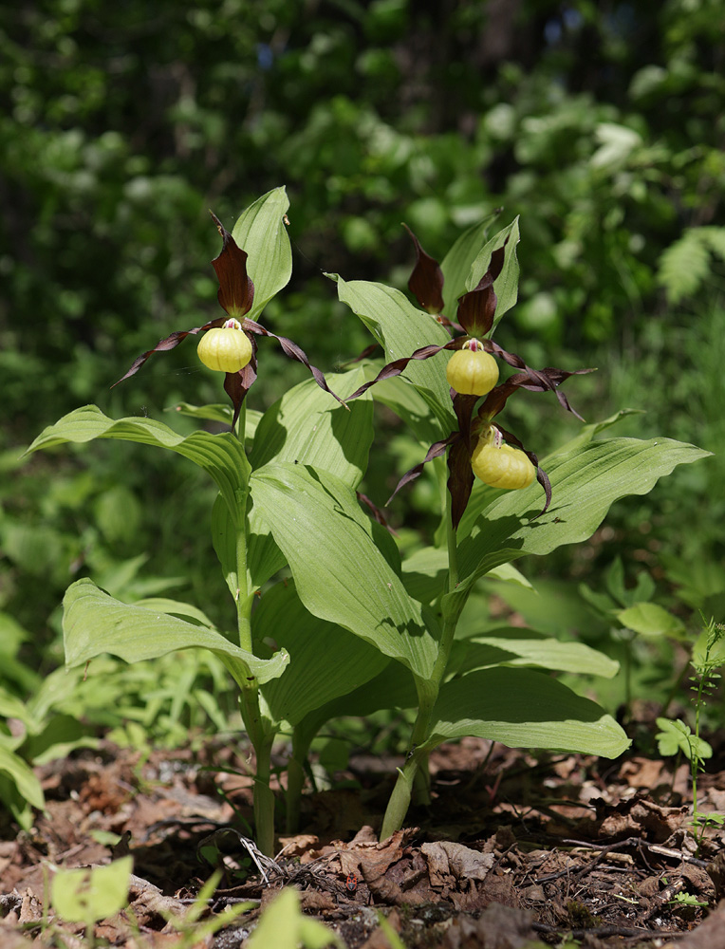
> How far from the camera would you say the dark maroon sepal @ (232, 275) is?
about 0.40 m
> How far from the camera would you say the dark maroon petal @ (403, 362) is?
about 0.37 m
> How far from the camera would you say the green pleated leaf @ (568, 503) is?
about 0.41 m
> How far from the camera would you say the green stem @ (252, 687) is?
about 0.42 m
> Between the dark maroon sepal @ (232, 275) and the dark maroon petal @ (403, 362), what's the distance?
about 0.09 m
